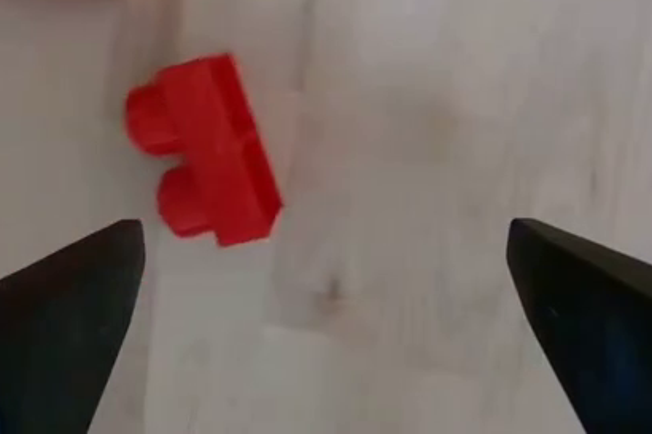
Approach-axis distance from fingertips to the small red brick, please. Use m. Digits only. 0.062
Lateral offset direction of the small red brick relative to the TCP: left or right? left
